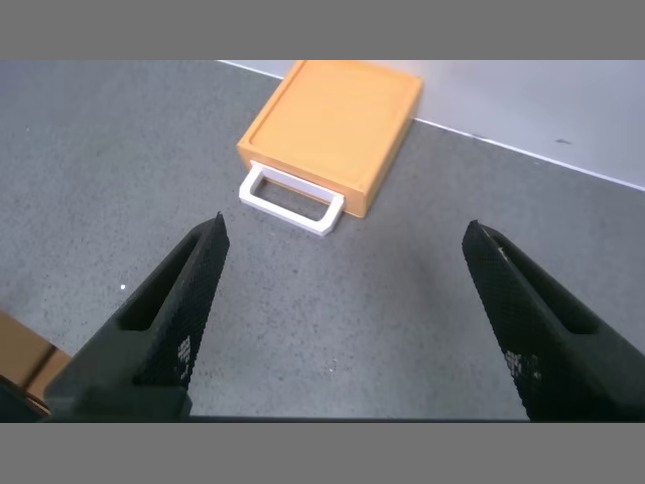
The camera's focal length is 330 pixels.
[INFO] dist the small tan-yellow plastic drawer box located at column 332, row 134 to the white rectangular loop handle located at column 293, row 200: 4.5in
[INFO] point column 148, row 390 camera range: 2.4in
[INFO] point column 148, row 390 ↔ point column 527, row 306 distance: 3.6in
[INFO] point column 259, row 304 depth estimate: 17.6in
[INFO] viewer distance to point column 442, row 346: 15.9in
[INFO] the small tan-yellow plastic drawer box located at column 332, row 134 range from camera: 17.8in
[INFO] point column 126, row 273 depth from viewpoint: 19.0in
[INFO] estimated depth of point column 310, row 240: 18.7in
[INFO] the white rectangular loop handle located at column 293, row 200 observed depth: 19.7in
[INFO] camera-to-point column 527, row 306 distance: 3.4in
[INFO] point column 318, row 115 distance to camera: 18.4in
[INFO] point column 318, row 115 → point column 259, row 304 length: 11.0in
